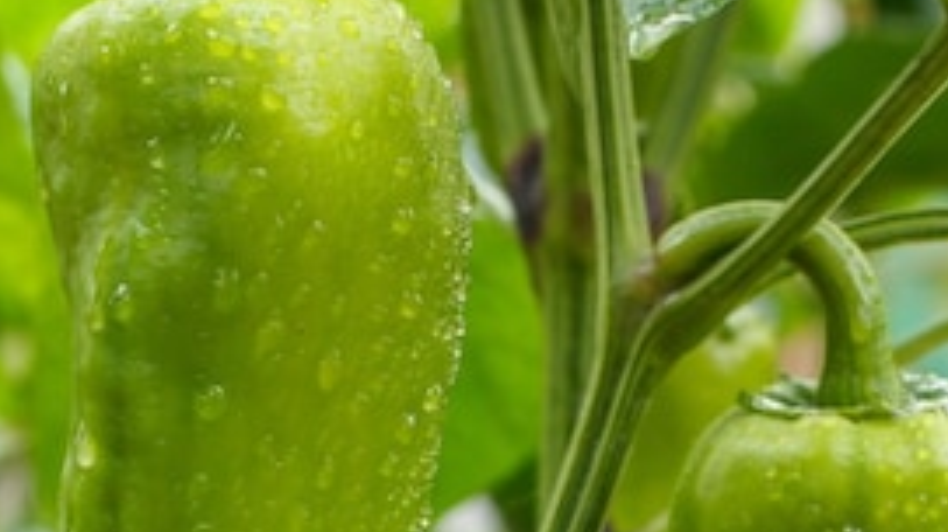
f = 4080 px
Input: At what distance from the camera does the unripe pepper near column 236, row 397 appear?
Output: 44.1 centimetres
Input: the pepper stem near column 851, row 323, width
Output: 0.8 centimetres
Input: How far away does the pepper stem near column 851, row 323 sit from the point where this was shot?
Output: 51.8 centimetres
